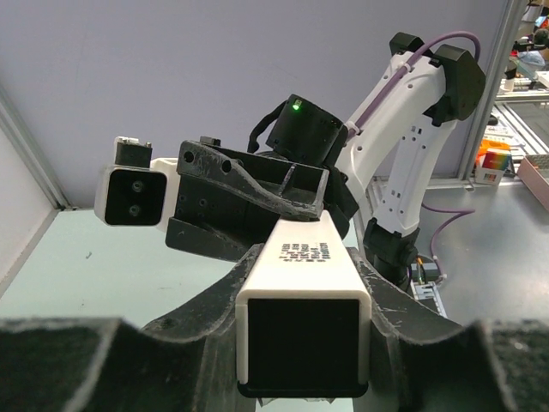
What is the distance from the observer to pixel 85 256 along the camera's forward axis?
827 millimetres

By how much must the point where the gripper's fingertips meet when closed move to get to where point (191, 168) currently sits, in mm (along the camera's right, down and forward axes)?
(-67, -44, 102)

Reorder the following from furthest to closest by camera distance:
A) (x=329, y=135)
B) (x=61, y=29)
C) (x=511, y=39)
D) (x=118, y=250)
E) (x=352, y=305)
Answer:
(x=118, y=250) > (x=61, y=29) > (x=511, y=39) > (x=329, y=135) > (x=352, y=305)

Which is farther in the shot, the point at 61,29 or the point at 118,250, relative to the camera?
the point at 118,250

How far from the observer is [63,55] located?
2.513 ft

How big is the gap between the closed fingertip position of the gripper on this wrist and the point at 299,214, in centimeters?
3.9

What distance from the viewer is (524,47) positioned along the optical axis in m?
1.225

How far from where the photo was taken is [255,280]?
0.088 metres

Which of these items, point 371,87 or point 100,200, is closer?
point 100,200

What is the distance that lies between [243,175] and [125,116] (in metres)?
0.716

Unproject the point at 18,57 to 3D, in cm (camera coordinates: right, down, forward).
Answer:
(-50.0, -29.3, 77.3)

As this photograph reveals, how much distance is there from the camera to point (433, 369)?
0.030 metres

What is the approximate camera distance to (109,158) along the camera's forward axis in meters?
0.919

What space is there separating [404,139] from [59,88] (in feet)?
2.340

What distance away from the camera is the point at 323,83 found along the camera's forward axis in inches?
30.46

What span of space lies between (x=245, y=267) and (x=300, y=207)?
3.49 inches

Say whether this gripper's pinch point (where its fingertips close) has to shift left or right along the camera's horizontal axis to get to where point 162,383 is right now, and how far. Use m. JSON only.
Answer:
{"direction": "left", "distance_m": 0.022}

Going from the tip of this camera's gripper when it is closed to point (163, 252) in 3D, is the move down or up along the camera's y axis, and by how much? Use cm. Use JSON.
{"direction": "down", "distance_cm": 8.0}

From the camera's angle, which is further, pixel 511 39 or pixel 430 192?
pixel 430 192

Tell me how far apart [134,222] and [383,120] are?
275 millimetres

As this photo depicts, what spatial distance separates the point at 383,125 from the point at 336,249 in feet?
1.041

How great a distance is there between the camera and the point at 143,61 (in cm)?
76.5

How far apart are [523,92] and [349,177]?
1189 millimetres

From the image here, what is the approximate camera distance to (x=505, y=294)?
640 mm

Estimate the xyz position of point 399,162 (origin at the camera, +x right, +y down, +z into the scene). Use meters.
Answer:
(0.187, -0.065, 0.536)

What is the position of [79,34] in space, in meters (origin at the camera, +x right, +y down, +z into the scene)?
(-0.370, -0.327, 0.739)

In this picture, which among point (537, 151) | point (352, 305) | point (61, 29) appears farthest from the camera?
point (537, 151)
